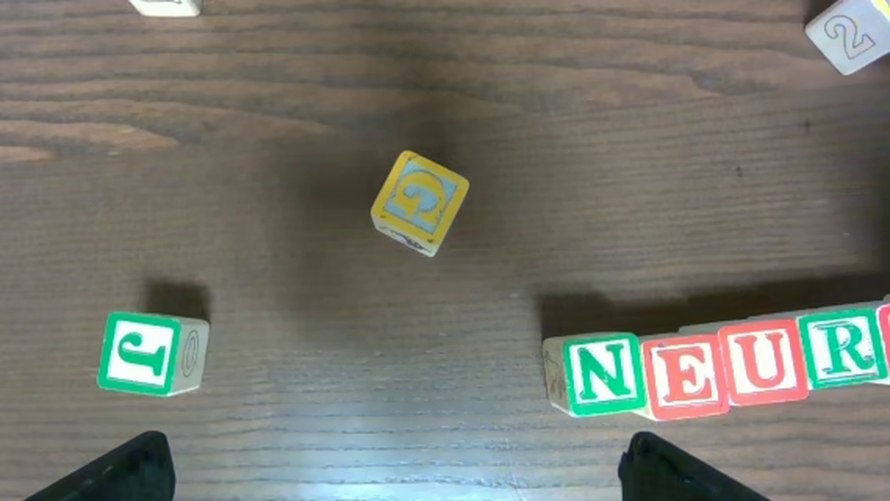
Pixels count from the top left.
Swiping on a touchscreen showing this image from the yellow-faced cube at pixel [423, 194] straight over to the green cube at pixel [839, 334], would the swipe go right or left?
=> right
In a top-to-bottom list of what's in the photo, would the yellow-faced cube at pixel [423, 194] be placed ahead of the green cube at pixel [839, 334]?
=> yes
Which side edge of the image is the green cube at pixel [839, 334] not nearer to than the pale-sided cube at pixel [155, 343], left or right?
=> left
